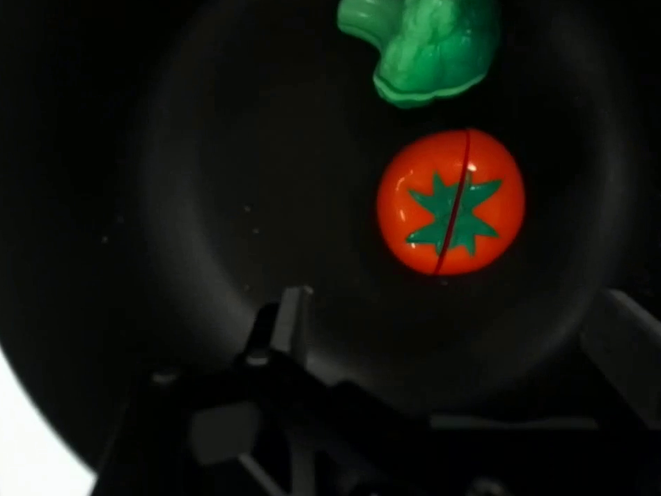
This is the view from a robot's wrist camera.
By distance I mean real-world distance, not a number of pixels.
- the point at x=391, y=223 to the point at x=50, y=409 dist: 14.0 cm
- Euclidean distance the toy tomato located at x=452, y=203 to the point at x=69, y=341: 15.4 cm
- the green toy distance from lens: 17.6 cm
